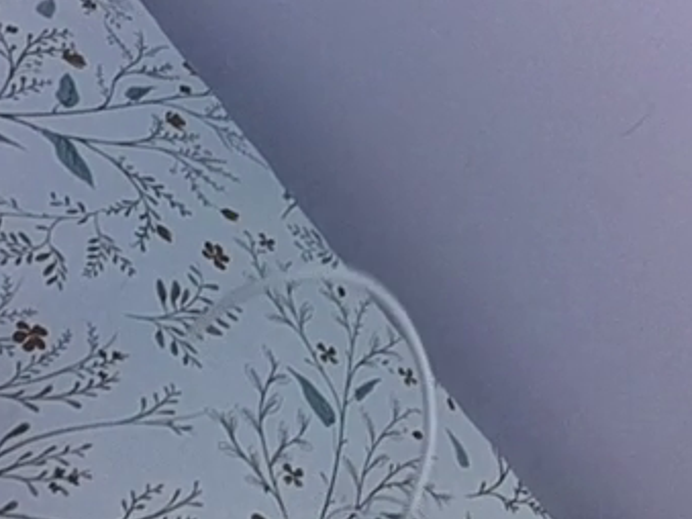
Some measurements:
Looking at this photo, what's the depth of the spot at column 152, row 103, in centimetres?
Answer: about 40.8 cm
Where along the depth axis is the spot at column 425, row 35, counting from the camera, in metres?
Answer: about 0.450 m
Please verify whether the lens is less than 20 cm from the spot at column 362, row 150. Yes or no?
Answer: no
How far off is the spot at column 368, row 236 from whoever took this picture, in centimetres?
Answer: about 50.0 cm
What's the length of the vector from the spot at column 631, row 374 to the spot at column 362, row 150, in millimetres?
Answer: about 243 mm
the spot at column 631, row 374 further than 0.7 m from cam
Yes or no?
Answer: no
